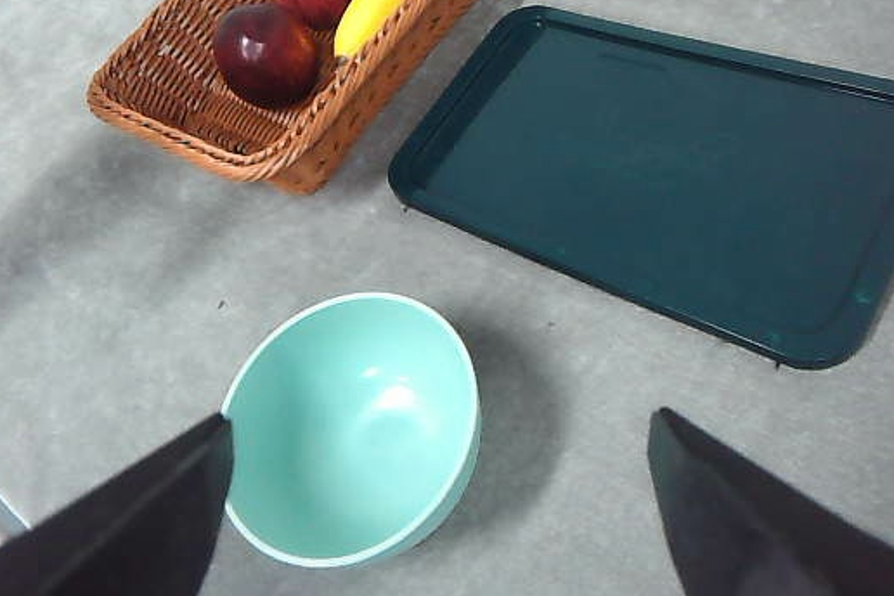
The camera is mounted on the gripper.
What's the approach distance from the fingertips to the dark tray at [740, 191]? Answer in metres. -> About 0.270 metres
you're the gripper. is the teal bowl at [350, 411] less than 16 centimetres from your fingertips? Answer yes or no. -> No
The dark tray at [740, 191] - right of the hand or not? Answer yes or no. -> Yes
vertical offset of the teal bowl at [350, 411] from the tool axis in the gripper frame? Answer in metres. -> Down 0.142 metres
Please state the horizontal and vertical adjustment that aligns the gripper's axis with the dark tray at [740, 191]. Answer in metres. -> Right 0.149 metres / down 0.042 metres
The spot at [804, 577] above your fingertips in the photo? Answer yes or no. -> No
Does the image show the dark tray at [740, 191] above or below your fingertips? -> Above
